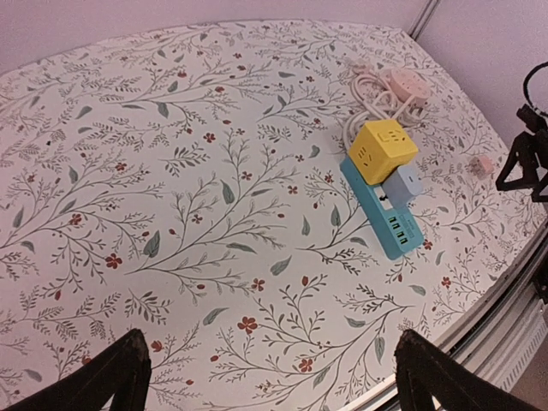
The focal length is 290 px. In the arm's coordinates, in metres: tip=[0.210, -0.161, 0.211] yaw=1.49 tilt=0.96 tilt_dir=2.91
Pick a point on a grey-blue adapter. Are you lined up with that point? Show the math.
Grey-blue adapter: pixel (402, 183)
Spot straight below the gripper: (228, 349)
Gap right in the image ≈ 0.196 m
Gap up in the image ≈ 0.184 m
Image right, in the arm's axes = (cos(yaw), sin(yaw)) = (cos(1.49), sin(1.49)) = (0.081, 0.997)
Image up, in the arm's axes = (-sin(yaw), cos(yaw)) = (-0.997, 0.081)
Move = gap right · image right + gap up · image up = 0.196 · (0.081, 0.997) + 0.184 · (-0.997, 0.081) = (-0.168, 0.210) m
New position = tip + move = (0.210, -0.161) + (-0.168, 0.210) = (0.042, 0.049) m
Distance to move = √((-0.168)² + 0.210²) = 0.269 m
Lined up (within 0.02 m)? 0.269 ≥ 0.02, so no
